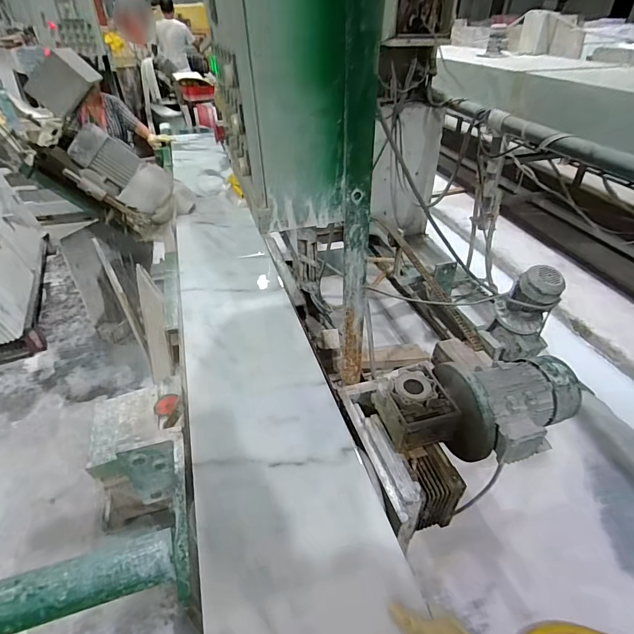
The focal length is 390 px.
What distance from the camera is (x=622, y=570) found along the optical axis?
4.064 ft

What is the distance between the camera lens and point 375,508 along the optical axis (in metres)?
0.653

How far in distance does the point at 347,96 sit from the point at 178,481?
29.21 inches

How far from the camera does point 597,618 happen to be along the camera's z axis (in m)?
1.186

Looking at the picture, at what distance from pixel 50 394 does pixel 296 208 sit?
1715 millimetres

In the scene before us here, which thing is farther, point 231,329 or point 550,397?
point 231,329

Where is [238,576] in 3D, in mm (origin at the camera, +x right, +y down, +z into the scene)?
(-115, 381, 573)

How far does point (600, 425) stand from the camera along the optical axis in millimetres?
1659

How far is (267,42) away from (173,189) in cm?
121.3

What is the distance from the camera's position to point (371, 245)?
2.762 metres

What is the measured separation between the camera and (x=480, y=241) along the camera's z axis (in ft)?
7.983

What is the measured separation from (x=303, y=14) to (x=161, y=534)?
2.906 feet

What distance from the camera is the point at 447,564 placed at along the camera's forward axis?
4.091 feet

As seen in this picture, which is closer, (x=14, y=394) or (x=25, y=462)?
(x=25, y=462)

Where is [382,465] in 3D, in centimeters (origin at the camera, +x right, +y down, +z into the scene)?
(12.8, 29.1, 76.8)

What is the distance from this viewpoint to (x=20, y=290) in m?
2.026

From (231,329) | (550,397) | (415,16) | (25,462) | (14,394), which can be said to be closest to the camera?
(550,397)

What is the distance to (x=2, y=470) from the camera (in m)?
1.507

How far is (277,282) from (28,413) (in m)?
1.353

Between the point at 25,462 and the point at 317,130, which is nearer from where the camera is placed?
the point at 317,130

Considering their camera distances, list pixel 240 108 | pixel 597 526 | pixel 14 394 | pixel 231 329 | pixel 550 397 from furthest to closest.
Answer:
pixel 14 394 → pixel 597 526 → pixel 231 329 → pixel 550 397 → pixel 240 108

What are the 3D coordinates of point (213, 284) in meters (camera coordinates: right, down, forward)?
(-0.316, -0.099, 1.191)

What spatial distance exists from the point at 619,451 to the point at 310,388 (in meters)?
1.488
